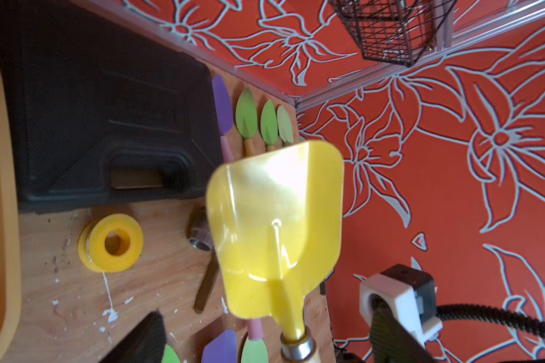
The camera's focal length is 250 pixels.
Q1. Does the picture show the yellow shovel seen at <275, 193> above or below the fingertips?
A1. above

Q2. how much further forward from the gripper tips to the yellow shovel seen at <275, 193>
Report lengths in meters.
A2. 0.057

